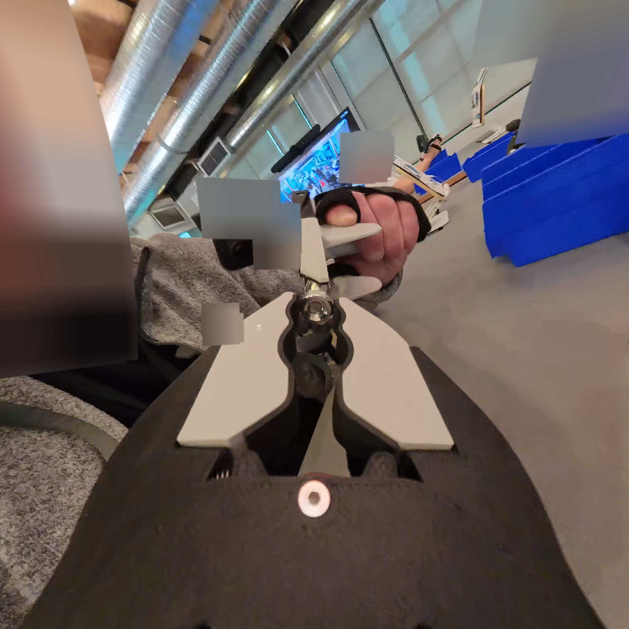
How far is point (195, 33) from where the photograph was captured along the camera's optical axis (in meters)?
2.373

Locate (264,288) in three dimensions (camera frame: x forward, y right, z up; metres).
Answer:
(0.440, -0.083, 0.044)

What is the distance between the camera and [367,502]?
1.97 inches

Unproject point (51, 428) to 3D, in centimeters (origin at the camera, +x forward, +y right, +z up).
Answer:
(21.7, -21.6, -9.4)

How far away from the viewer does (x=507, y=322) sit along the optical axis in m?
0.276

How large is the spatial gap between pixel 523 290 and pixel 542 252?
0.064 meters

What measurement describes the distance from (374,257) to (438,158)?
254.5 centimetres

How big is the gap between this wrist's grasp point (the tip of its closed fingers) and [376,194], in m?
0.129

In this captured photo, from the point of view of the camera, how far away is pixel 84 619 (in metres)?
0.037

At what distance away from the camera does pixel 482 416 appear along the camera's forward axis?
71 mm

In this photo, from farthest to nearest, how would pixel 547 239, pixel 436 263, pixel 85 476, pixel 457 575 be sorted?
pixel 436 263 > pixel 547 239 > pixel 85 476 > pixel 457 575

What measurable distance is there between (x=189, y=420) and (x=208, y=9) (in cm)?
352.7

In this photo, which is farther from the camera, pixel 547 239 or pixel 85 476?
pixel 547 239

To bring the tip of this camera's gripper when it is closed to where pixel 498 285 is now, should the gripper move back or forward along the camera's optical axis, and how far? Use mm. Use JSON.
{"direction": "forward", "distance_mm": 192}

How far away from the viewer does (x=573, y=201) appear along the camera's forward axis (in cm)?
27.8

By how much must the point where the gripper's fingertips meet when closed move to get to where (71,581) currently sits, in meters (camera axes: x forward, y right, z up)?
(-0.102, -0.040, -0.051)

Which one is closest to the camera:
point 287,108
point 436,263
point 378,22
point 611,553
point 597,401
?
point 611,553

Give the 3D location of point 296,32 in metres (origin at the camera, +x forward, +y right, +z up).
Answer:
(3.551, -0.240, 3.794)

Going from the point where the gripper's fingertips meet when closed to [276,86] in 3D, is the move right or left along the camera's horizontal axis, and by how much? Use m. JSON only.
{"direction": "left", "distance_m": 0.554}

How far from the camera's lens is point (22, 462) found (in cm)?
19.8

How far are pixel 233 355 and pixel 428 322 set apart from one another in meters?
0.328

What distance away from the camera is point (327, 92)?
161.85 inches

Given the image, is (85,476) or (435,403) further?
(85,476)

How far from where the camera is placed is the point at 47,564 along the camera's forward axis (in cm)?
18.4

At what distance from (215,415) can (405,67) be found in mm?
5406

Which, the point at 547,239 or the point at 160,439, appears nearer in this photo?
the point at 160,439

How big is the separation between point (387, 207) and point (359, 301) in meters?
0.182
